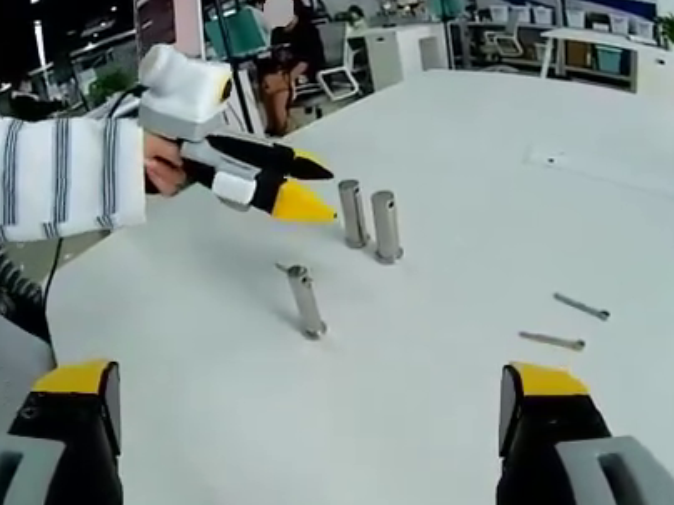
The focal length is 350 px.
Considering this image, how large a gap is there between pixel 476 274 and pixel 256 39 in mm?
1796

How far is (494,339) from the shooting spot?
234 mm

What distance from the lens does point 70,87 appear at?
11.322 ft

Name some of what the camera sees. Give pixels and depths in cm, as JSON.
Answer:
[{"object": "pins", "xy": [307, 299], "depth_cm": 24.2}]

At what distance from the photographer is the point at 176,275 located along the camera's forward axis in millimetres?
356

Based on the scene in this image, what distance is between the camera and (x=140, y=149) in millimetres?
249

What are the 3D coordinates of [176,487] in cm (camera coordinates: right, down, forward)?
(-9.4, 15.4, 17.2)

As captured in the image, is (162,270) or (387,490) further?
(162,270)

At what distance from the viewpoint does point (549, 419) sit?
0.241ft

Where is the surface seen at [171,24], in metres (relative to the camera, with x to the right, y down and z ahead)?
(-0.342, -0.482, 0.576)

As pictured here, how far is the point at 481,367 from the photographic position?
0.219 metres

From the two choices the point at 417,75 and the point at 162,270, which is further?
the point at 417,75

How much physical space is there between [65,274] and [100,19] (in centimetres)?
531.8

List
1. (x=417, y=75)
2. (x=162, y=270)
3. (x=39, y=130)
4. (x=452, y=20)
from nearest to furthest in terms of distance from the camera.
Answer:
(x=39, y=130)
(x=162, y=270)
(x=417, y=75)
(x=452, y=20)

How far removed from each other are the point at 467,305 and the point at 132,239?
42.9 centimetres

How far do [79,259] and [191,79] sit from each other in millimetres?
355

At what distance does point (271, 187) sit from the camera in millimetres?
241

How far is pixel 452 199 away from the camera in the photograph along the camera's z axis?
387 millimetres
